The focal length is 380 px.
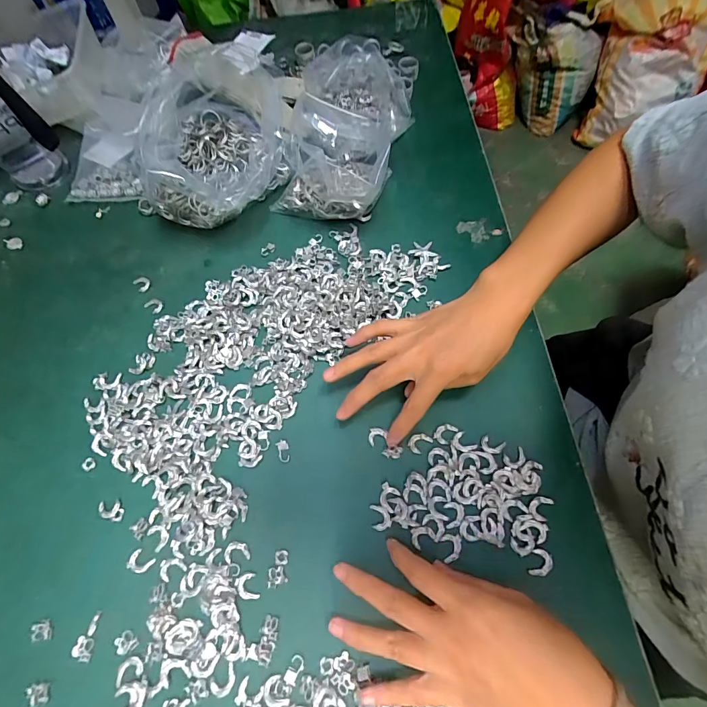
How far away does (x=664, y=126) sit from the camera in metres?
0.282

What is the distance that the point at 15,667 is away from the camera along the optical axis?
270 mm

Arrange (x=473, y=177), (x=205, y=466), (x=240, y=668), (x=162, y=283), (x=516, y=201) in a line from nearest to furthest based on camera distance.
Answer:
1. (x=240, y=668)
2. (x=205, y=466)
3. (x=162, y=283)
4. (x=473, y=177)
5. (x=516, y=201)

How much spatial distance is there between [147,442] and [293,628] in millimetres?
188

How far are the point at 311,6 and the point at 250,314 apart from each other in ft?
5.066

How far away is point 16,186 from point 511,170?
4.885 feet

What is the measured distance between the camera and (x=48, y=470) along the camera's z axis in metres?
0.328

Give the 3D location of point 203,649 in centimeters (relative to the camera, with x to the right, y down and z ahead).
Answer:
(-10.4, 20.5, 26.6)

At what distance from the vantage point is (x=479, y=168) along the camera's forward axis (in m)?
0.470

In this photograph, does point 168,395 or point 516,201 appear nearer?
point 168,395

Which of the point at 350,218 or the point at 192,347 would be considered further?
the point at 350,218

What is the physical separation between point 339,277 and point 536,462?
0.798 ft

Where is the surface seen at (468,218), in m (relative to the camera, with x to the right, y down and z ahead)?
(0.125, -0.147, 0.416)

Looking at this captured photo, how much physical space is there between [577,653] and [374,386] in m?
0.195

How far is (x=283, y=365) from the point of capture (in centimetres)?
34.8

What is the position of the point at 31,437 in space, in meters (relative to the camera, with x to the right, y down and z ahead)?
(-0.283, 0.074, 0.338)

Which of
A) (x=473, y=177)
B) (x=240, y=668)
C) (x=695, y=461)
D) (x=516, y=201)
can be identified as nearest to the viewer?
(x=695, y=461)

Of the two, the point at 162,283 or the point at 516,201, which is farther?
the point at 516,201

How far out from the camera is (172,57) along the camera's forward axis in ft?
1.530

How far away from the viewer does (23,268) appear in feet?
1.370

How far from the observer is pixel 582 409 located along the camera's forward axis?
0.410 m

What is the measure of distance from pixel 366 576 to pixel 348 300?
0.234 metres

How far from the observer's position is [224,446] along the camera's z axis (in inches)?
12.83
